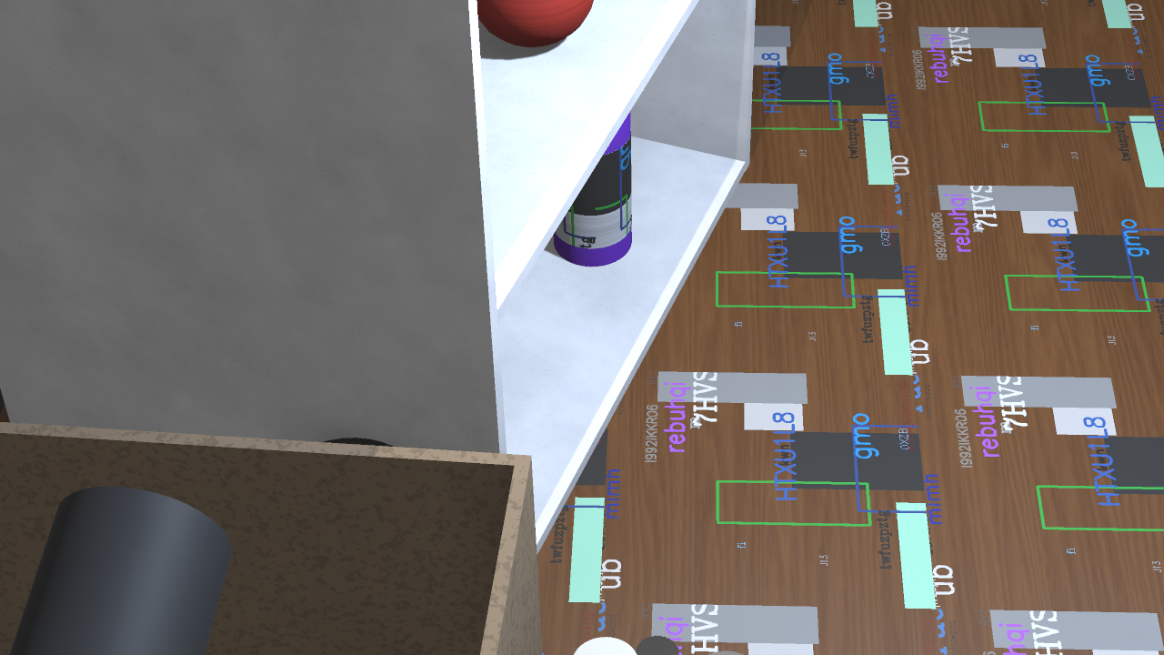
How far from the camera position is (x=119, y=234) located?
1086mm

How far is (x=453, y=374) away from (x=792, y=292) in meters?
0.35

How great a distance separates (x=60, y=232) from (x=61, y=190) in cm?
3.0

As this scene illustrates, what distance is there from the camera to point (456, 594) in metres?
1.00

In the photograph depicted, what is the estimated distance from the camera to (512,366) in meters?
1.29

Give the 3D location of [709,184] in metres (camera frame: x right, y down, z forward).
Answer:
(0.083, -0.094, 1.414)

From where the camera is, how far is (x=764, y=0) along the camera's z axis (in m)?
1.58

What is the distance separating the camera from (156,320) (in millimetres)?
1120

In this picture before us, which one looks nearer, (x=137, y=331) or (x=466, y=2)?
(x=466, y=2)

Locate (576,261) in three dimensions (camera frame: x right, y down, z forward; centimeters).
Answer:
(-0.4, -4.1, 135.7)

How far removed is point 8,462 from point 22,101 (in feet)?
0.61

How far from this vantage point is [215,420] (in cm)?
115.7

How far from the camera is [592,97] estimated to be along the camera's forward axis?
115.4cm

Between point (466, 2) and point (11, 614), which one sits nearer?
point (466, 2)

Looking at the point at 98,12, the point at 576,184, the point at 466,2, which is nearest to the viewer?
the point at 466,2

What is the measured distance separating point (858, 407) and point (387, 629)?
36.8 cm

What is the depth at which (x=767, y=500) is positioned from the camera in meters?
1.22

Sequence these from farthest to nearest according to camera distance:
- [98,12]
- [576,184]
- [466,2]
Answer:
1. [576,184]
2. [98,12]
3. [466,2]

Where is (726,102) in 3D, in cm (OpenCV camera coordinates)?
(9.4, -14.6, 140.4)

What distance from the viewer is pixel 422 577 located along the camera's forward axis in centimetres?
99.4

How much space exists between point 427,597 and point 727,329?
37.8 cm

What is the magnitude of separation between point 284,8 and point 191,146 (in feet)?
0.36

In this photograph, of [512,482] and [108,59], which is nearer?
[512,482]
